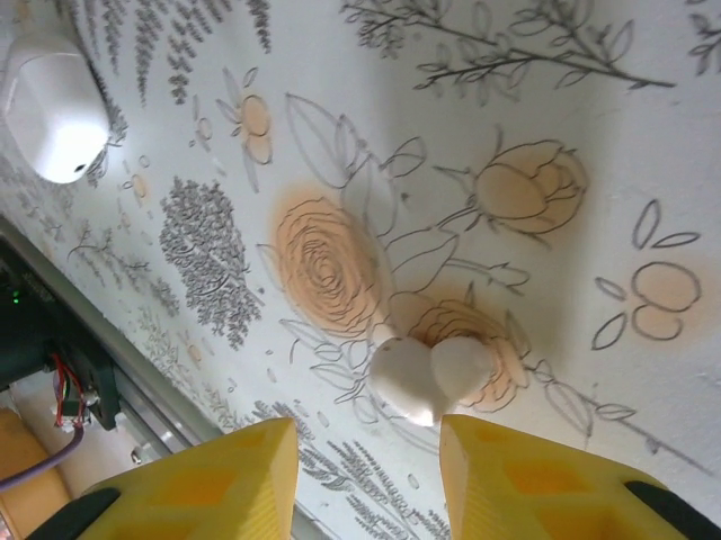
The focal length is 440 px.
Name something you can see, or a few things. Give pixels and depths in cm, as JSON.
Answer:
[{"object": "loose earbud", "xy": [430, 377], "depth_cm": 9.5}]

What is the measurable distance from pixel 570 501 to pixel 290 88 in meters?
0.098

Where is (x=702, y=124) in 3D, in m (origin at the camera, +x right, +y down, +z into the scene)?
(0.045, -0.020, 0.058)

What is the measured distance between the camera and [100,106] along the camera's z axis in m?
0.159

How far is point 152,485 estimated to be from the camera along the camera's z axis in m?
0.064

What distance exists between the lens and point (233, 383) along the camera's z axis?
174 millimetres

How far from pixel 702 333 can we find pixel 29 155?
0.736ft

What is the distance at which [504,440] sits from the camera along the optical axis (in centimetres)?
7.7

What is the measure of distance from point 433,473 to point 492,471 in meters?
0.055

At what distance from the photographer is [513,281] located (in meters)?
0.084

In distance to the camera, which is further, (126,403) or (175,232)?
(126,403)

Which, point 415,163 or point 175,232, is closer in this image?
point 415,163

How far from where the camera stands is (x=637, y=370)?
7.4 cm

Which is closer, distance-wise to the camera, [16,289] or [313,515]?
[313,515]

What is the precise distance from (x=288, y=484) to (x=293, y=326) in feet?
0.185

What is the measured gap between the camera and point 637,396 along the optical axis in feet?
0.248

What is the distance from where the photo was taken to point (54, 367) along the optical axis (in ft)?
1.030

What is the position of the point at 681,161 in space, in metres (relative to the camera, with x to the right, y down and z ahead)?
(0.045, -0.015, 0.061)
